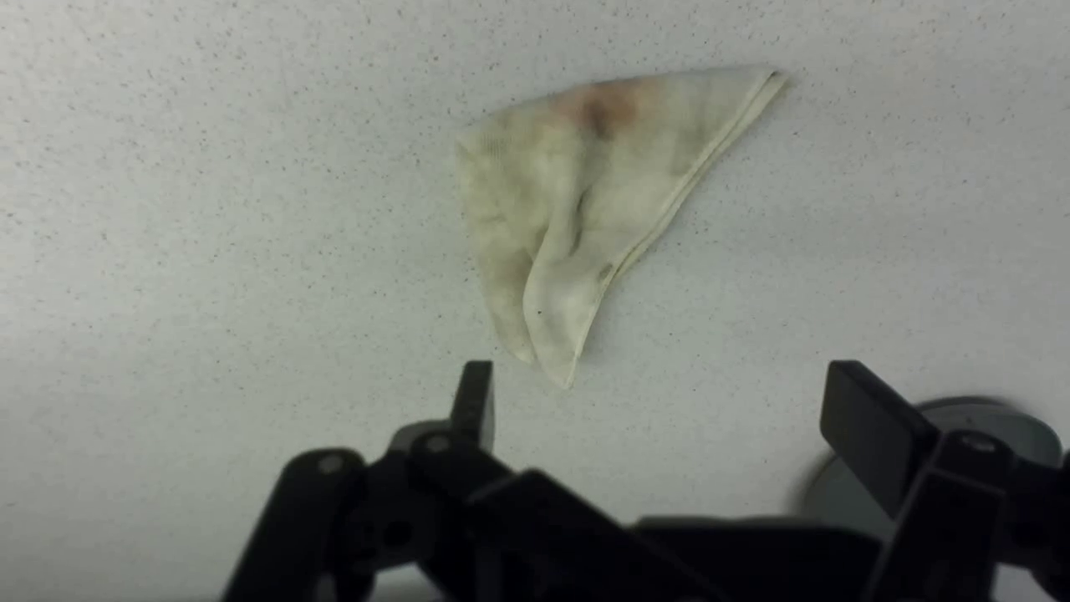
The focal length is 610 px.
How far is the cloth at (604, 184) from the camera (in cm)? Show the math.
Real size ≈ 13.6 cm
Edge pixels: (501, 111), (664, 227)
Apparent size = √((664 - 501)² + (227 - 111)²) = 200 px
Distance from the camera = focal length · real size / apparent size = 610 · 13.6 / 200 = 41.5 cm
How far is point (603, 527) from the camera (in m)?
0.087
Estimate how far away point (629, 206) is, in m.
0.412
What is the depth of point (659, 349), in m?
0.491
